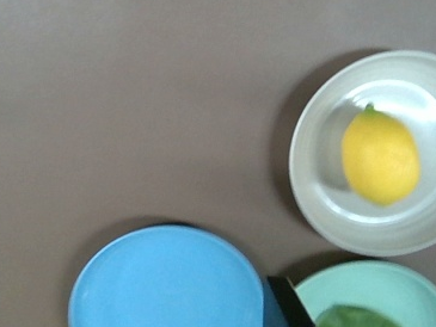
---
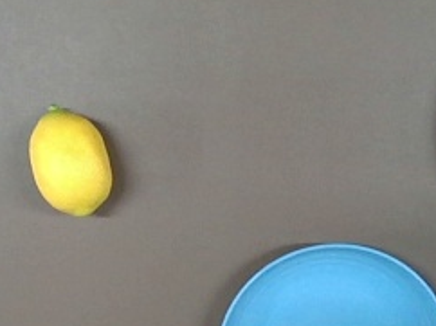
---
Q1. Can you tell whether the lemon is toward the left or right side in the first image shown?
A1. right

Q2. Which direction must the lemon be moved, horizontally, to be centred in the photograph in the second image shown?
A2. right

